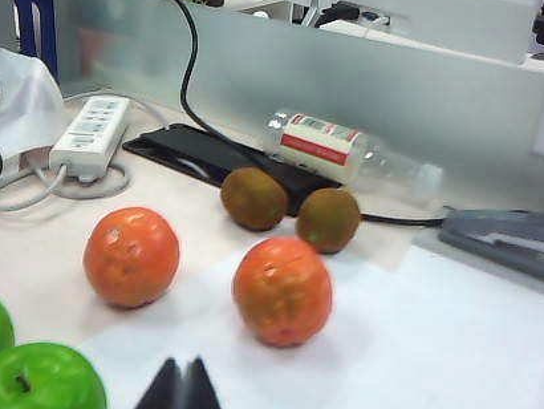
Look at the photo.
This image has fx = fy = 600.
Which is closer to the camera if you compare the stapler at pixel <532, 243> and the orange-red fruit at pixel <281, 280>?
orange-red fruit
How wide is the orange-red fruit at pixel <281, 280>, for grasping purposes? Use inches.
2.8
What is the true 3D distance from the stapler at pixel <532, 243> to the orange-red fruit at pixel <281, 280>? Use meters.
0.263
